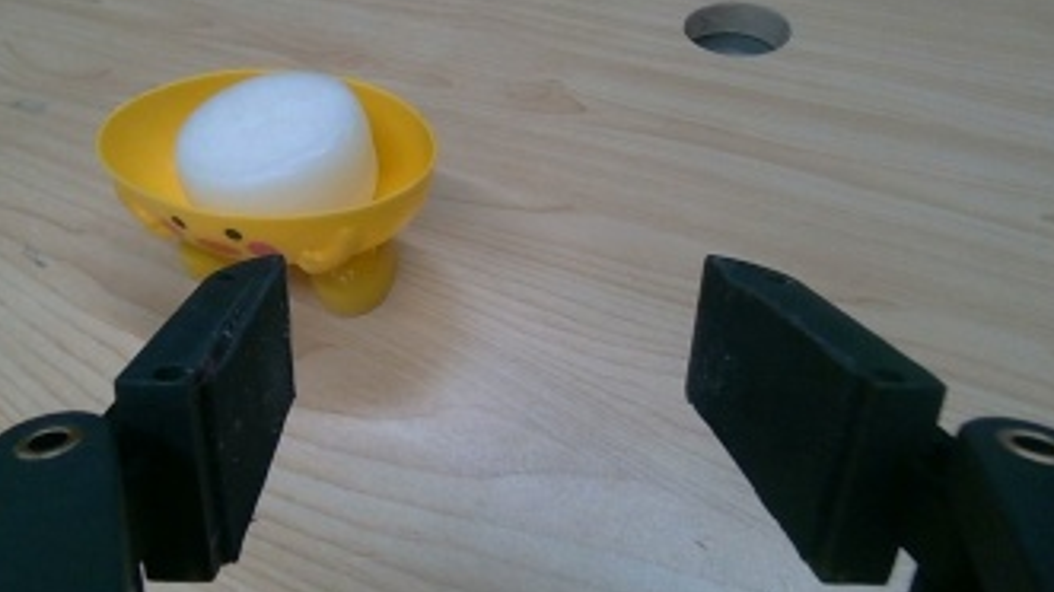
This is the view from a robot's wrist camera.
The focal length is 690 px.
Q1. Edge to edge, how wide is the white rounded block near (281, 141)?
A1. 6 centimeters.

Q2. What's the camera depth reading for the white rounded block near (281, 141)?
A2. 22 centimeters.

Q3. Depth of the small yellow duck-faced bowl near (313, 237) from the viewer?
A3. 21 centimeters.

